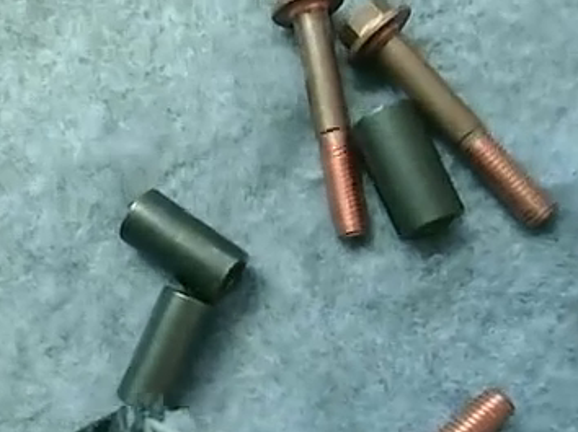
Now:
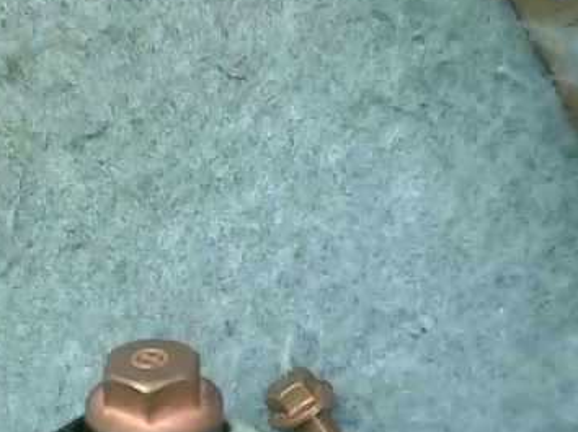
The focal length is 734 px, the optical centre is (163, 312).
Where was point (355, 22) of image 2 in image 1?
out of view
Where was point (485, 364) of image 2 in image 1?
out of view
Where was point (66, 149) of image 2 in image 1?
out of view
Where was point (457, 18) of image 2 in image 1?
out of view
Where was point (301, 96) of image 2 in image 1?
out of view
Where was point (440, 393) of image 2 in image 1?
[546, 21]
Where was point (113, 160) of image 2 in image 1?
out of view
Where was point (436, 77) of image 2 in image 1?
out of view
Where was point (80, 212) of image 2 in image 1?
out of view
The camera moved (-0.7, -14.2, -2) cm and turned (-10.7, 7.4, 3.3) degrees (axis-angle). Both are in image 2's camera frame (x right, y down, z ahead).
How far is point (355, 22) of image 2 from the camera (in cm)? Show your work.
In image 1: out of view, so can't triangulate
Estimated depth ≈ 19.9 cm
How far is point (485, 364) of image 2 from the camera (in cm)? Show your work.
In image 1: out of view, so can't triangulate
Estimated depth ≈ 20.7 cm
